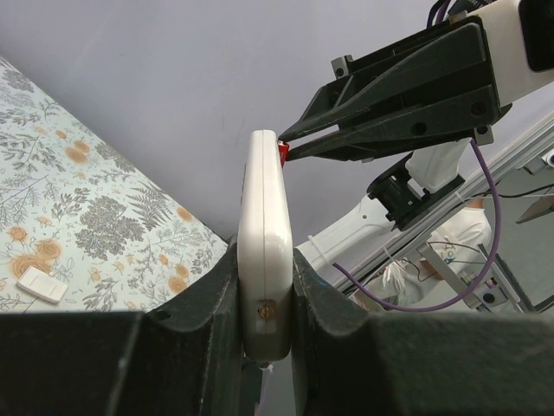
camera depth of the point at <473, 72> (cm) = 19
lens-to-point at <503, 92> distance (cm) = 20
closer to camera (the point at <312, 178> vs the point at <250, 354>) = point at <250, 354>
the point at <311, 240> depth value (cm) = 54
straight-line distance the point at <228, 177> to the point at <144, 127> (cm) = 21
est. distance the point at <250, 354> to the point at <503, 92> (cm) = 21
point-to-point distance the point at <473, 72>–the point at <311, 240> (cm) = 37
